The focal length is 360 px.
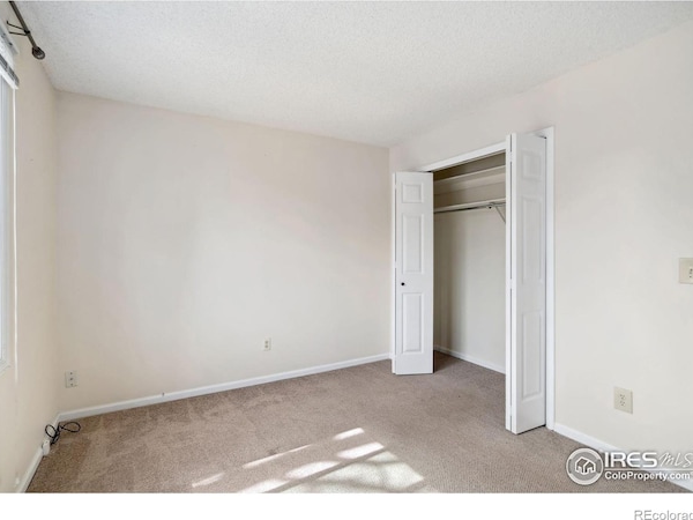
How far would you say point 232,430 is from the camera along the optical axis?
102 inches

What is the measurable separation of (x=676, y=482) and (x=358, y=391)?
214 cm

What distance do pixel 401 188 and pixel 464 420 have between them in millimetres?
2220

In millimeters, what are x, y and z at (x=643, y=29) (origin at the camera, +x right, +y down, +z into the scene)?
(1639, -1271, 2036)

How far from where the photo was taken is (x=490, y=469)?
2.13m

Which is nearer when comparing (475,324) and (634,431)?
(634,431)

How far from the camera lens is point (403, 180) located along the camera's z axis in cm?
378

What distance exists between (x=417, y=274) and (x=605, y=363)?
5.95 ft

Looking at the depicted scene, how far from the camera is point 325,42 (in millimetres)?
2123

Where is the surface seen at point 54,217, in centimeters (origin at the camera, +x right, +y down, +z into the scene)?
(-216, -31, 264)

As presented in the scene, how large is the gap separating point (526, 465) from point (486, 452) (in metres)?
0.23

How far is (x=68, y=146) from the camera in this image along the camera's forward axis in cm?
272

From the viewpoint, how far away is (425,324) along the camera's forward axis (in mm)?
3864

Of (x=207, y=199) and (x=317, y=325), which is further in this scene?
(x=317, y=325)

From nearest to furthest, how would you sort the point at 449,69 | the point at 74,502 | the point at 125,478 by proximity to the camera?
the point at 74,502, the point at 125,478, the point at 449,69

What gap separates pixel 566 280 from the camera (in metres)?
2.55

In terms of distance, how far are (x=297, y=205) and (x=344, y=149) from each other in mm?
881

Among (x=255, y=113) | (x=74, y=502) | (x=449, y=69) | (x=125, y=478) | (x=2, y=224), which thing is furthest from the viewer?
(x=255, y=113)

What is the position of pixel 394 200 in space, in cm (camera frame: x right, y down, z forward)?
(50, -62, 378)

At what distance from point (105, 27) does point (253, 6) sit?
88cm

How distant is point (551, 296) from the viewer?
264 centimetres

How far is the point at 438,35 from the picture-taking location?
207 centimetres
